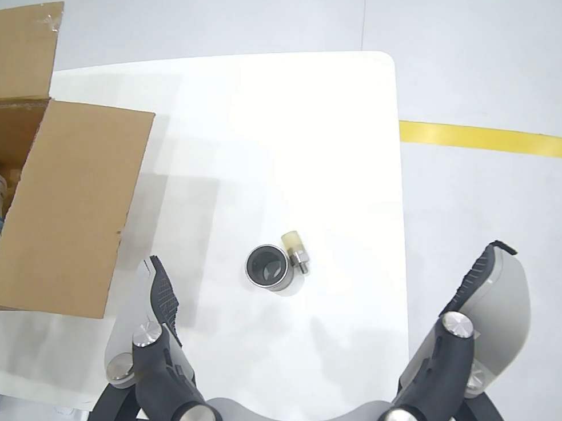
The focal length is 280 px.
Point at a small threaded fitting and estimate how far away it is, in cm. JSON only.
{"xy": [295, 250], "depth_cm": 37.7}
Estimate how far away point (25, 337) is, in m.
0.39
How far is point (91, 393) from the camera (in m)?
0.37
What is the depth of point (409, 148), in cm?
111.9
